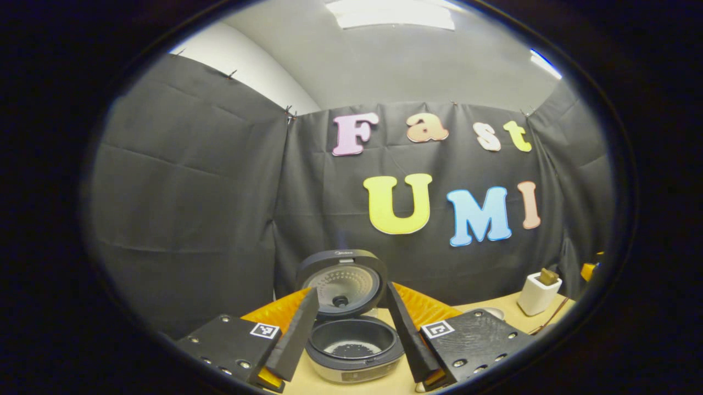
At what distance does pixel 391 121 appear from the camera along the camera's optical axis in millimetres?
997

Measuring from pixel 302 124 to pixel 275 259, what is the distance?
1051 mm

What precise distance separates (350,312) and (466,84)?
2970mm

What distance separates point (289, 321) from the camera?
84mm

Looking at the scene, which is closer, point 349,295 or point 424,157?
point 349,295

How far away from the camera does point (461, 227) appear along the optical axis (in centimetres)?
73.7

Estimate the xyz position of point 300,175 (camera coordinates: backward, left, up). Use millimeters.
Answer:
(-1002, 308, 159)

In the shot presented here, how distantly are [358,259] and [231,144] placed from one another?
2.914 ft

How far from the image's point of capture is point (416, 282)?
2.383 feet

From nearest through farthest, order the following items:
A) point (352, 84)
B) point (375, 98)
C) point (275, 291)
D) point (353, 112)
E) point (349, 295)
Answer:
point (349, 295), point (275, 291), point (353, 112), point (352, 84), point (375, 98)

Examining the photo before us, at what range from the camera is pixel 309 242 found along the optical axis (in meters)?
0.88

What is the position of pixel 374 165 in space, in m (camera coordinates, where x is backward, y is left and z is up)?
(-0.931, -0.122, 0.203)

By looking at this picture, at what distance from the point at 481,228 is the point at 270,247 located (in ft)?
3.76

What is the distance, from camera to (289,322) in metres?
0.08

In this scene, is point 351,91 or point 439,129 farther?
point 351,91

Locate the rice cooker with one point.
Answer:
(354, 359)

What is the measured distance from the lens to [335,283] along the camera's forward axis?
0.39m

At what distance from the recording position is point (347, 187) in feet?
3.04

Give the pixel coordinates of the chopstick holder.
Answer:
(538, 293)
